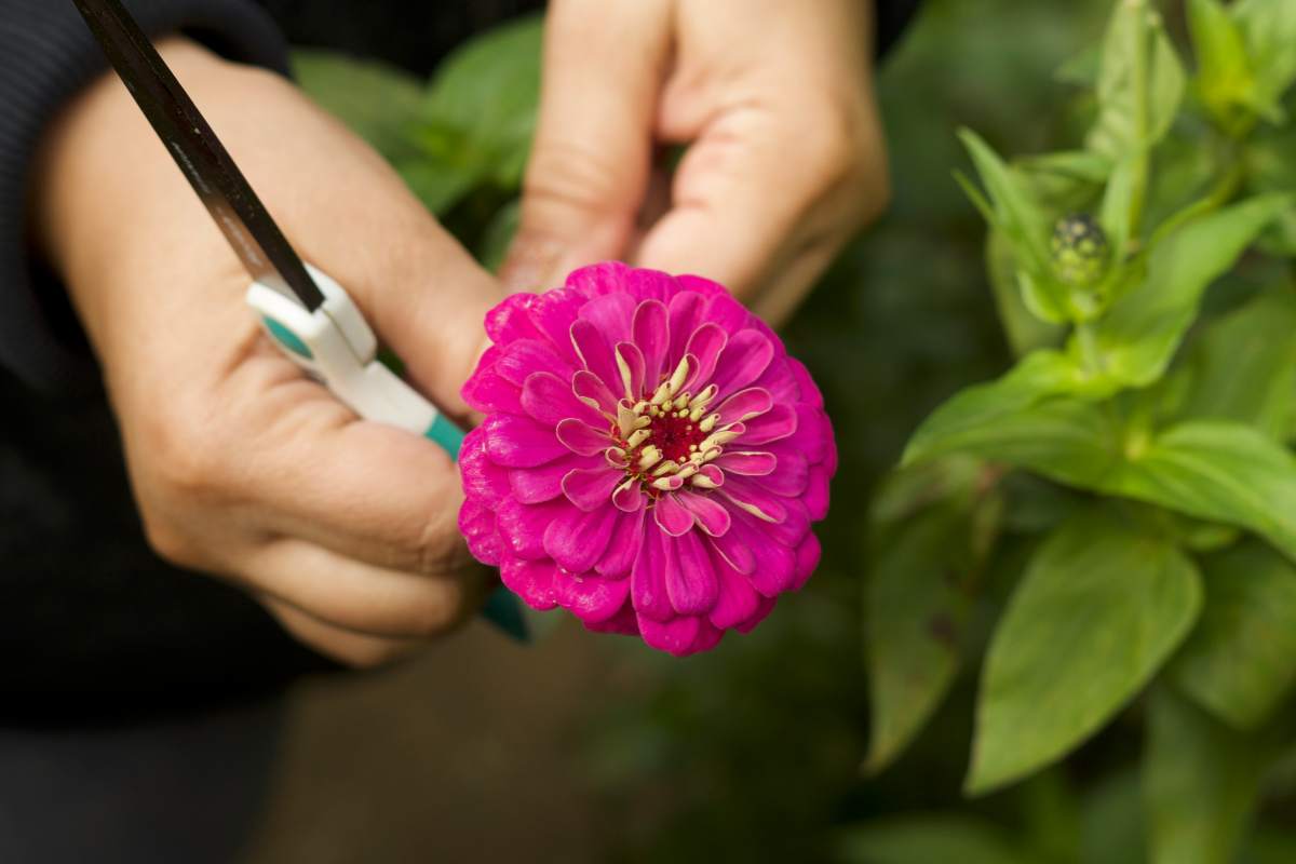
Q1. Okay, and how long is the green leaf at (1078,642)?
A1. 0.07 m

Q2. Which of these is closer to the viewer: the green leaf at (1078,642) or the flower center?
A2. The flower center

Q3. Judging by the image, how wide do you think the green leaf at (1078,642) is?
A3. 0.04 m

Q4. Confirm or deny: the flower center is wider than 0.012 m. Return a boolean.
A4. True

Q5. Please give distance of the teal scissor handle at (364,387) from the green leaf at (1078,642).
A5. 0.17 m

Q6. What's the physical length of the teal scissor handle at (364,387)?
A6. 0.09 m

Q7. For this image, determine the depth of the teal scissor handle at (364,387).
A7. 0.39 m

